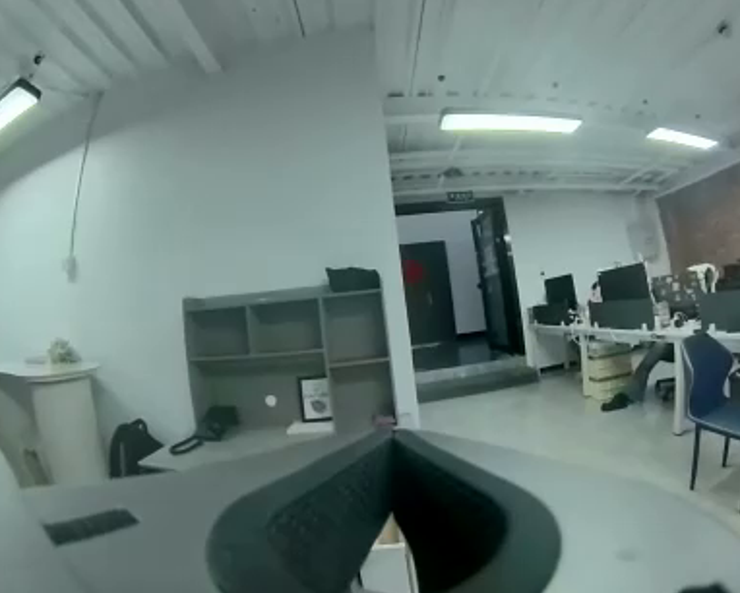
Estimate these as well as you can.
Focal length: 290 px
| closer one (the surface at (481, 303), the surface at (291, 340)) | the surface at (291, 340) |
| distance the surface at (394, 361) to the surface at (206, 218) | 3.8 feet |
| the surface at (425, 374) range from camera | 12.4 feet |
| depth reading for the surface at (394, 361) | 4.2 feet |
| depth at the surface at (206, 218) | 4.4 feet |
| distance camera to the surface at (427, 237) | 14.8 feet |
